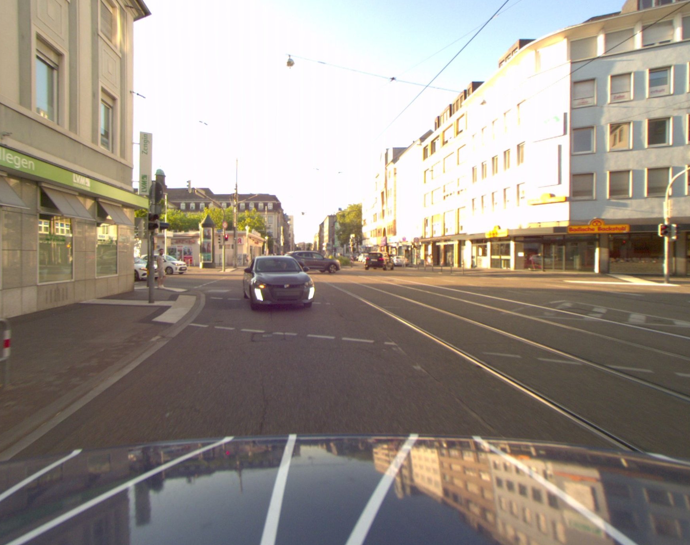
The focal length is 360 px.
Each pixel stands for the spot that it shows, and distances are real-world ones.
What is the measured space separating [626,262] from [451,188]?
19338 mm

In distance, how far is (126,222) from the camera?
1150cm

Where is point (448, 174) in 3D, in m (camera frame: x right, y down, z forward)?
(11.25, -11.08, 42.15)

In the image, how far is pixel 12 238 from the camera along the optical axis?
7.07 m

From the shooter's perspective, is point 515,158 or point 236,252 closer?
point 515,158

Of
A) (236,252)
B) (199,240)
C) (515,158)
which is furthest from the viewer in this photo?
(199,240)

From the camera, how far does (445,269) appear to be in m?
36.6

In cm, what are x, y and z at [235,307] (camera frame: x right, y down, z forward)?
(-335, 106, 1042)

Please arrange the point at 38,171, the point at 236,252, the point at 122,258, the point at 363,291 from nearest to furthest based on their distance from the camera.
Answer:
the point at 38,171 < the point at 122,258 < the point at 363,291 < the point at 236,252

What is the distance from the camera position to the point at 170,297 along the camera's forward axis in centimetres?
1240

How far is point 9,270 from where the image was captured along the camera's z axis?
707 centimetres

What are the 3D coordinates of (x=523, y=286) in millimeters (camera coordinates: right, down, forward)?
(8452, 621, 18964)

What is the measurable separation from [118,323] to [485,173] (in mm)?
33672

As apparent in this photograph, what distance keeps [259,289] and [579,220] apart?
968 inches

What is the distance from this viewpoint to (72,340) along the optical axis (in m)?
6.20

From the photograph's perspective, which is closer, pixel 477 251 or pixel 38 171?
pixel 38 171

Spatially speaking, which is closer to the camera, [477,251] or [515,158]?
[515,158]

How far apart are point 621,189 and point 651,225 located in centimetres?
275

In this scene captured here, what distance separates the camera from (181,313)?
9461 millimetres

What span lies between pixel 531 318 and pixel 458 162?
33.2m

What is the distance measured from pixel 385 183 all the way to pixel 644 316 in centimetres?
5959

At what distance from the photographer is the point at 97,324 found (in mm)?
7560

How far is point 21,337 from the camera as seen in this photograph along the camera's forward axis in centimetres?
614
